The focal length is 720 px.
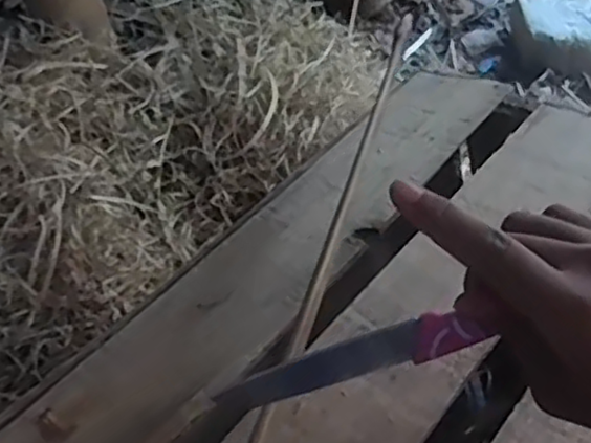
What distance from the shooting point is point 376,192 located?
52.6cm

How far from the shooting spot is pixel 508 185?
505mm

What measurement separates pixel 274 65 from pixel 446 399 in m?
0.808

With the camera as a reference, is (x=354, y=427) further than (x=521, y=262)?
Yes

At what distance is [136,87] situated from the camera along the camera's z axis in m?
1.126

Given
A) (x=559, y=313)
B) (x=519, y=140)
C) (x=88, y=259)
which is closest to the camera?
(x=559, y=313)

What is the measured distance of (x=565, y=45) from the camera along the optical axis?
3.961ft

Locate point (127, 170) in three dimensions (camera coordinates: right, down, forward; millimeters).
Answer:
(-211, -68, 1003)

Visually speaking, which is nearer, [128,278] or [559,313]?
[559,313]

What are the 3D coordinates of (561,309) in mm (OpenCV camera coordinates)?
(102, 34, 262)

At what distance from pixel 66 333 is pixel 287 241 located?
1.494ft

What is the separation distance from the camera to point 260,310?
474 mm

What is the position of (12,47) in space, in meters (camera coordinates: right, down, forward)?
(-0.383, -0.244, 1.097)

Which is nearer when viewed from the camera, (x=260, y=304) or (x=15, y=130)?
(x=260, y=304)

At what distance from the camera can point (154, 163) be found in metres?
1.024

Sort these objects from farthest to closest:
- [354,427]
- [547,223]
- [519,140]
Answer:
1. [519,140]
2. [354,427]
3. [547,223]

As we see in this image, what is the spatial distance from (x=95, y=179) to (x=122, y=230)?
0.080 metres

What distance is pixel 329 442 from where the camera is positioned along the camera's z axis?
39.5 centimetres

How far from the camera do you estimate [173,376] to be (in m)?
0.455

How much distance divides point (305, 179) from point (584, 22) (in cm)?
91.2

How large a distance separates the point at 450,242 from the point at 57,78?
0.889 metres

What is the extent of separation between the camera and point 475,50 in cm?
136.1

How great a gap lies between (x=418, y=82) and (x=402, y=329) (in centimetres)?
35.8
